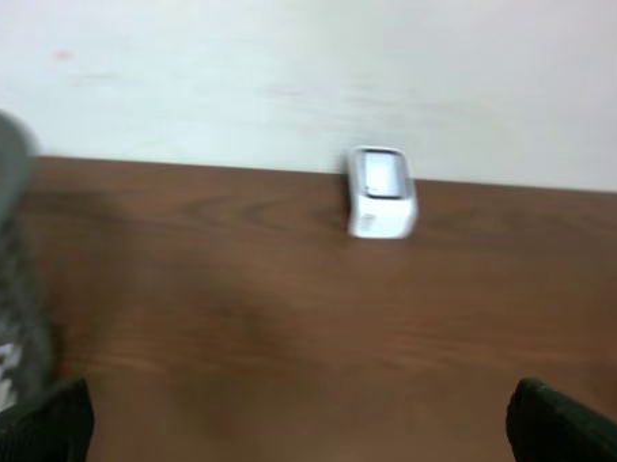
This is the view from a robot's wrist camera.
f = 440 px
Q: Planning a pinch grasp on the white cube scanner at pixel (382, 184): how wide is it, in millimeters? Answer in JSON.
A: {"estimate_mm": 95}
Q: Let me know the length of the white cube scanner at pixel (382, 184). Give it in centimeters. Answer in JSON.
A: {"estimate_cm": 13.6}
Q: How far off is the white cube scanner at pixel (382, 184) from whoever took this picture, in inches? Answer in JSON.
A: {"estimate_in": 25.2}
